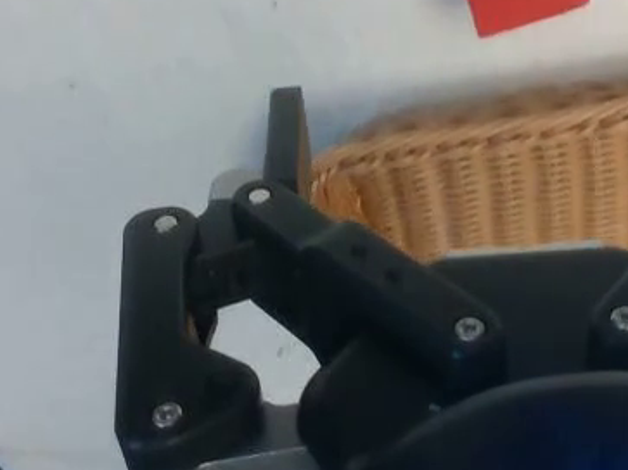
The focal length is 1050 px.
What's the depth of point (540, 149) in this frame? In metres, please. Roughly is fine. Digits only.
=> 0.54
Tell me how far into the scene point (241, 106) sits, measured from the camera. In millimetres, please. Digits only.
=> 543
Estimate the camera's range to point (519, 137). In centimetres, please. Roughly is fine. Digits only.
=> 48
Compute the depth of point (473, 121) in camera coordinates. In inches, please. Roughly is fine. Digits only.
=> 19
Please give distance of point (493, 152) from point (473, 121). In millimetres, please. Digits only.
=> 62
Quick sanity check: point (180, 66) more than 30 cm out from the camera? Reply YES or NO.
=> YES
